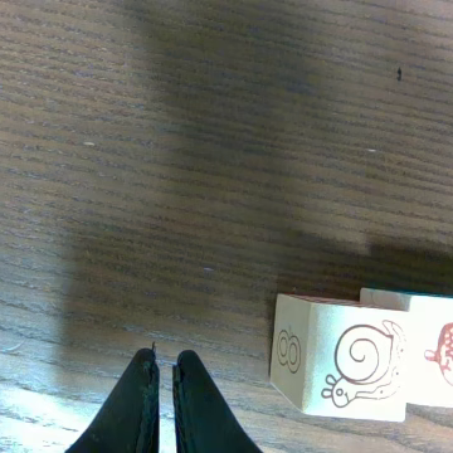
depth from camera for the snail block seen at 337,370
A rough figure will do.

approximately 11 cm

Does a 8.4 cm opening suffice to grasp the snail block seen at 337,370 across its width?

yes

